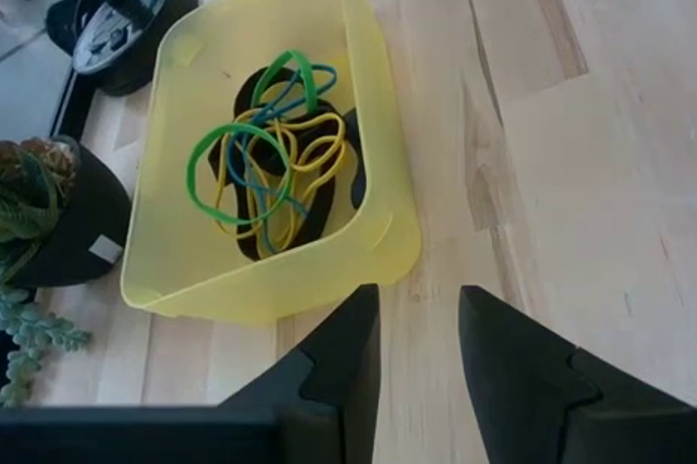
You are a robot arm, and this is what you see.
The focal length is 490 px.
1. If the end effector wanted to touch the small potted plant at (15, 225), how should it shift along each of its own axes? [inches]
You'd move 8.0 in left, 1.3 in down and 5.6 in forward.
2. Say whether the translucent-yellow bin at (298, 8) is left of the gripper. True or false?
True
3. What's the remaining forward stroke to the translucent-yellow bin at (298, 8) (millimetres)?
Roughly 221 mm ahead of the tips.
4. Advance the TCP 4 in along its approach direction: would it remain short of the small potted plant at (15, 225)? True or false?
True
